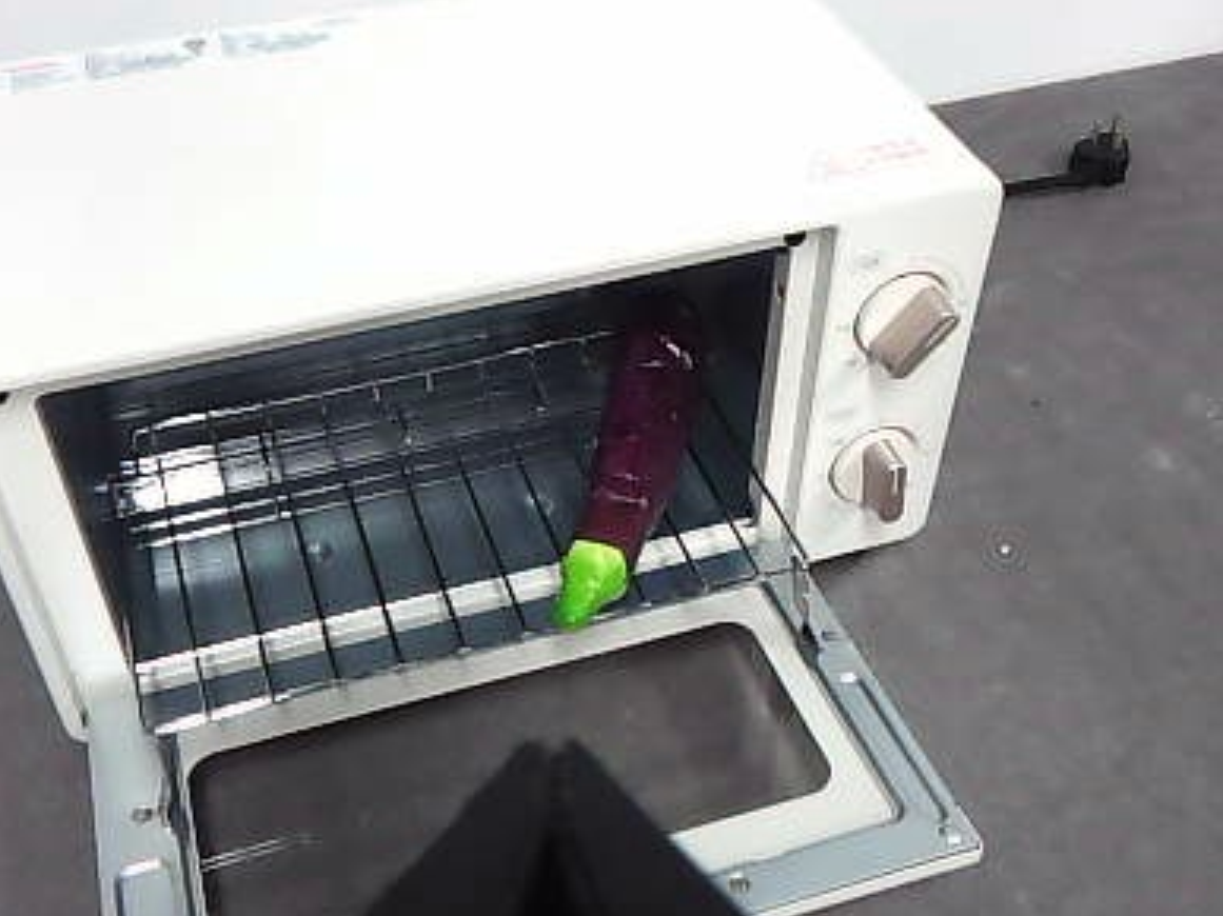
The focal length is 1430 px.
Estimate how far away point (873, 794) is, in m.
0.508
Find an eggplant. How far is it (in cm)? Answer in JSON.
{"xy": [655, 390], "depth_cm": 54.1}
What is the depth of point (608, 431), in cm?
53.9
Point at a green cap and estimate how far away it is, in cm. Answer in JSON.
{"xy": [592, 570], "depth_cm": 50.9}
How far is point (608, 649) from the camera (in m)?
0.567
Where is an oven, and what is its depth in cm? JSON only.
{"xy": [282, 292], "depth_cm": 45.0}
